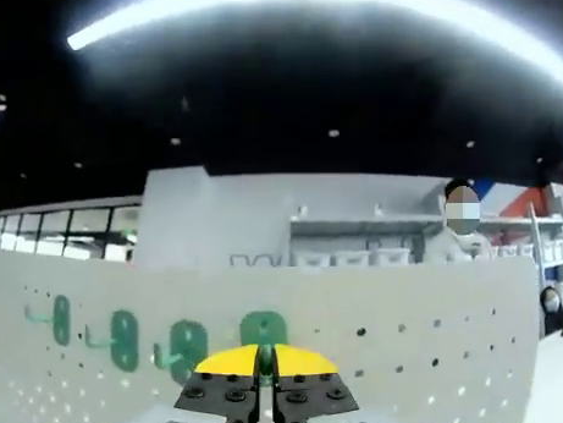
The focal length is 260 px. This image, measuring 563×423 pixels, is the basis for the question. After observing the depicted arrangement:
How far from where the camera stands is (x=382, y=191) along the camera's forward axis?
2799 mm

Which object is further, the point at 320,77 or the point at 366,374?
the point at 320,77

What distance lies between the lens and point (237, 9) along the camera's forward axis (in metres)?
1.314

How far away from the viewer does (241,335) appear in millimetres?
133

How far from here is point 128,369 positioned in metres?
0.131

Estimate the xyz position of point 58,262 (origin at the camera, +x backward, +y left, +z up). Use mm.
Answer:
(-164, 199, -42)

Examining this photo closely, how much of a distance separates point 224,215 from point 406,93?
2209mm

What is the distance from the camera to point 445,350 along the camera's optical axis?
4.80 inches

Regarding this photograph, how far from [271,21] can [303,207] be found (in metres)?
1.512

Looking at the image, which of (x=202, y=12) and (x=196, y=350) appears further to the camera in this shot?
(x=202, y=12)

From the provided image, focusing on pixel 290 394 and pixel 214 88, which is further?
pixel 214 88

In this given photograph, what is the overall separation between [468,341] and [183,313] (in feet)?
0.617

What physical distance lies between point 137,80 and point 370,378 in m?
2.383

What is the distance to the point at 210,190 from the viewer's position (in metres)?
2.907

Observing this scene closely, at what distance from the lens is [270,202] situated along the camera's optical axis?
110.85 inches

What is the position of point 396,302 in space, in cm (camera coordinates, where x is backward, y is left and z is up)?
(-13.7, -6.9, -5.3)

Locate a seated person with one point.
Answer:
(463,235)

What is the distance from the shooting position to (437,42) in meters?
1.397
